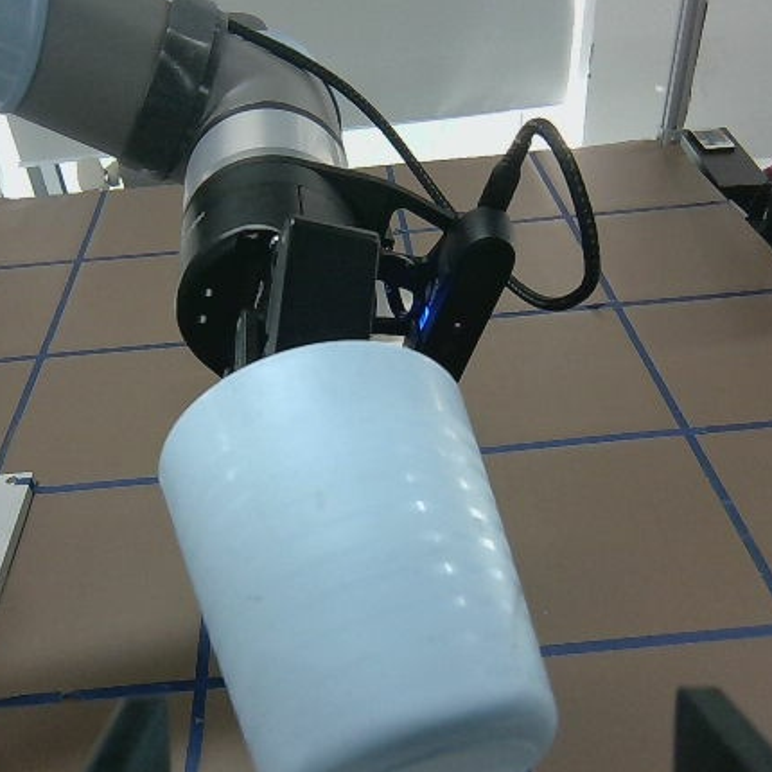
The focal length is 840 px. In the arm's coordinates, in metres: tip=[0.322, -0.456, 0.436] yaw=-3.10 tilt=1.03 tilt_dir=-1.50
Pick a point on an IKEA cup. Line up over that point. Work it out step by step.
IKEA cup: at (354, 591)
Spot straight below the gripper: (416, 713)
Gap right in the picture ≈ -0.011 m
Gap up in the picture ≈ 0.022 m
Picture right, in the arm's axes = (cos(yaw), sin(yaw)) = (cos(-3.10), sin(-3.10)) = (-0.999, -0.042)
Picture up, in the arm's axes = (-sin(yaw), cos(yaw)) = (0.042, -0.999)
Move = gap right · picture right + gap up · picture up = -0.011 · (-0.999, -0.042) + 0.022 · (0.042, -0.999) = (0.012, -0.022) m
New position = tip + move = (0.322, -0.456) + (0.012, -0.022) = (0.334, -0.478) m
Length of the move = √(0.012² + (-0.022)²) = 0.025 m
Lined up before moving (within 0.02 m)? 0.025 ≥ 0.02, so no
